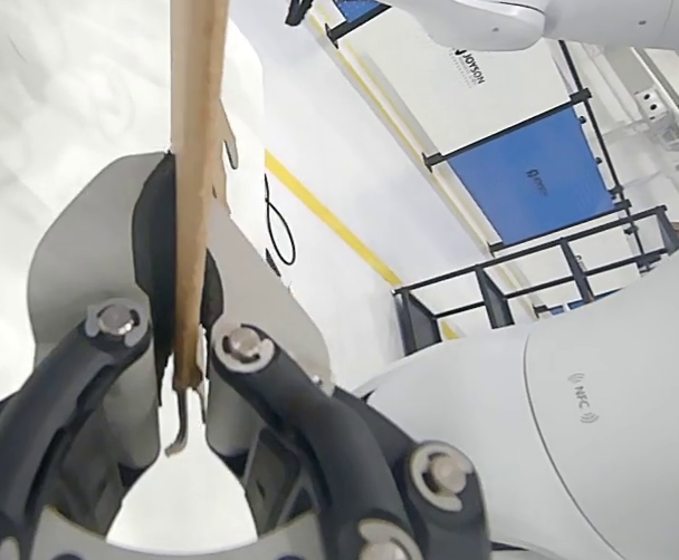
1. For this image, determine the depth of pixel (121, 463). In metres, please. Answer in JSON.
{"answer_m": 0.090}
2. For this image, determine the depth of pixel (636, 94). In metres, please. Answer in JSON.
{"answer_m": 4.837}
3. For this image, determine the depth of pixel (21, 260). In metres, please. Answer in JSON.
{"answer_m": 0.257}
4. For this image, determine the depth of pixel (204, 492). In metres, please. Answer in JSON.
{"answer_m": 0.349}
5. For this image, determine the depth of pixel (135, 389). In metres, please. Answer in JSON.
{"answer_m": 0.086}
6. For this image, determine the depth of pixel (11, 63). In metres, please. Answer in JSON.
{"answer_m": 0.283}
